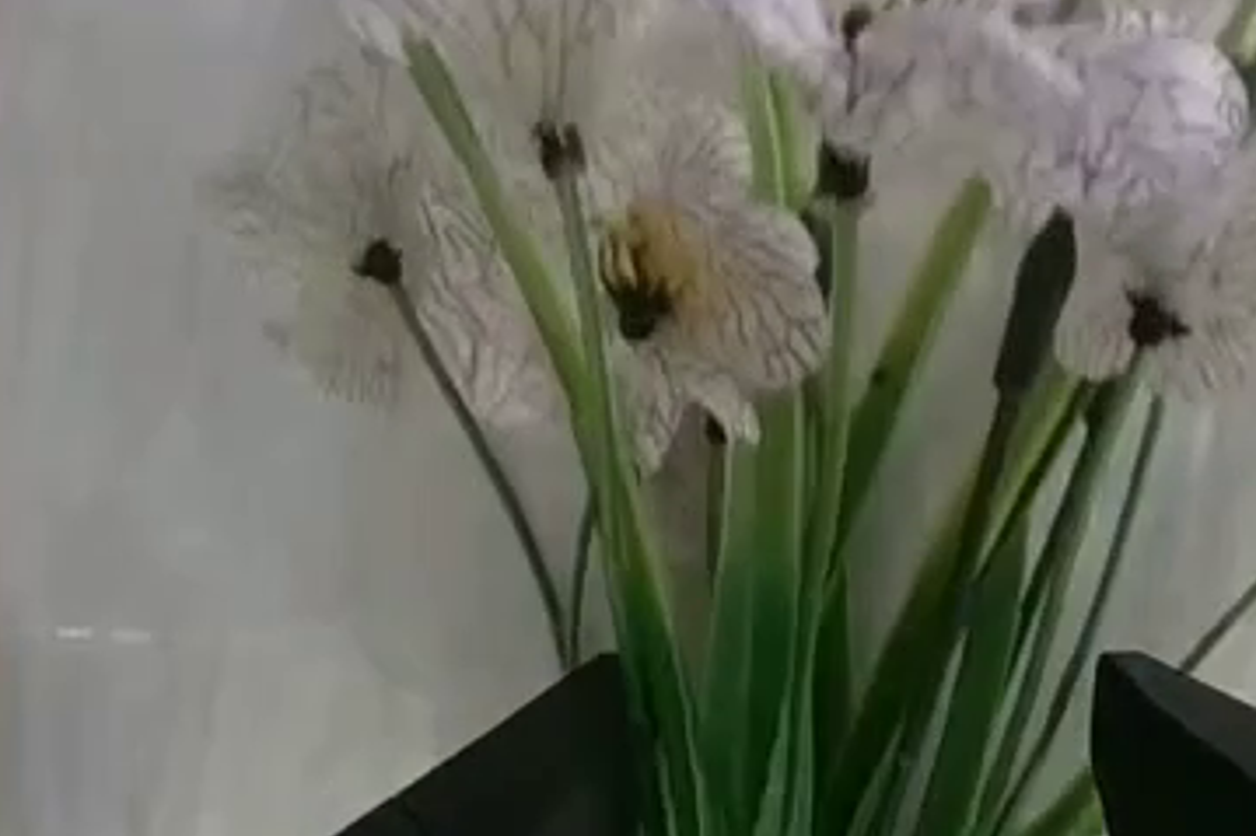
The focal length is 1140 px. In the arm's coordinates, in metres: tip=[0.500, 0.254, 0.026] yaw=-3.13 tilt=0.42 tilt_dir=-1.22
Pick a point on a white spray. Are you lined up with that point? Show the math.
White spray: pixel (722, 215)
Spot straight below the gripper: (898, 705)
Gap right in the picture ≈ -0.015 m
Gap up in the picture ≈ 0.045 m
Picture right, in the arm's axes = (cos(yaw), sin(yaw)) = (cos(-3.13), sin(-3.13)) = (-1.000, -0.012)
Picture up, in the arm's axes = (-sin(yaw), cos(yaw)) = (0.012, -1.000)
Move = gap right · picture right + gap up · picture up = -0.015 · (-1.000, -0.012) + 0.045 · (0.012, -1.000) = (0.016, -0.045) m
Goal = tip + move = (0.500, 0.254) + (0.016, -0.045) = (0.516, 0.209) m
Distance to move = √(0.016² + (-0.045)²) = 0.048 m
Lined up (within 0.02 m)? 0.048 ≥ 0.02, so no
